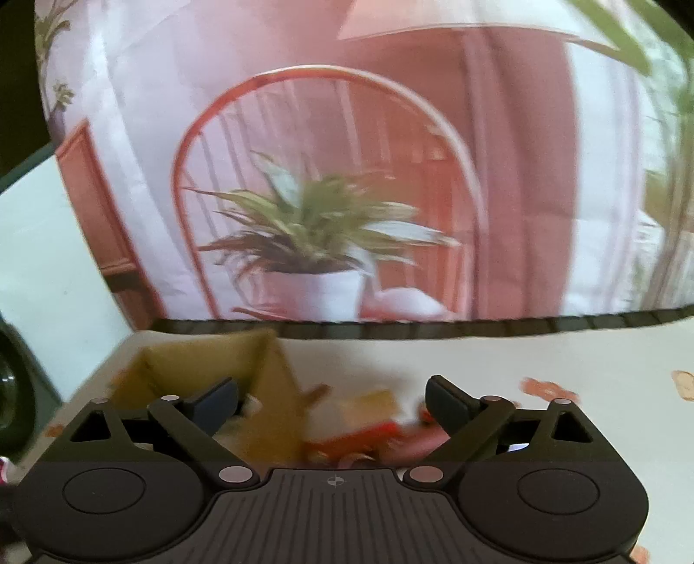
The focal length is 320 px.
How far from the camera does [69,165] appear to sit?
0.435m

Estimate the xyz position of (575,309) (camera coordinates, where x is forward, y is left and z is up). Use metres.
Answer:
(0.324, -0.309, -0.010)

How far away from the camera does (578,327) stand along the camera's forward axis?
0.310m

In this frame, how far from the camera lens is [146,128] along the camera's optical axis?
1.170ft

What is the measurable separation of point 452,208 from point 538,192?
9.7 cm

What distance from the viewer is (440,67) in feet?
0.753

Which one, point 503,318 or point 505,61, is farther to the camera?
point 503,318

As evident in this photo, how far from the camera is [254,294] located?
0.480 metres

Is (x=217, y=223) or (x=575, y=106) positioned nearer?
(x=575, y=106)

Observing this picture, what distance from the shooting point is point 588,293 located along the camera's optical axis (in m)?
0.306

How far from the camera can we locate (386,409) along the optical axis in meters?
0.292

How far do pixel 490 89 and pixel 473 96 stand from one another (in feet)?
0.062

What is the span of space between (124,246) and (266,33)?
1.450 ft

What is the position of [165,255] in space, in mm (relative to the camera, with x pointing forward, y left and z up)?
(490, 276, 78)

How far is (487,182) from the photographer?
0.284 m

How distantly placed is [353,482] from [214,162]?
0.404m

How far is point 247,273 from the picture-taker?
45.8 cm

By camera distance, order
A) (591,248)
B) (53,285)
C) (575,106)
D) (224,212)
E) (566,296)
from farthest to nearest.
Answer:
(53,285)
(224,212)
(566,296)
(591,248)
(575,106)

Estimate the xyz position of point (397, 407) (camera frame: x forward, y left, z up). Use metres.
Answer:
(0.292, -0.063, -0.100)

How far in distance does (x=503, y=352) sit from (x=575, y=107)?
0.271 m

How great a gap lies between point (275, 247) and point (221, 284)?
133mm

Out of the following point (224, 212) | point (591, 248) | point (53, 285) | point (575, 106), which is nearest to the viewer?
point (575, 106)

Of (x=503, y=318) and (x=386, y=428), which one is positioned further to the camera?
(x=503, y=318)
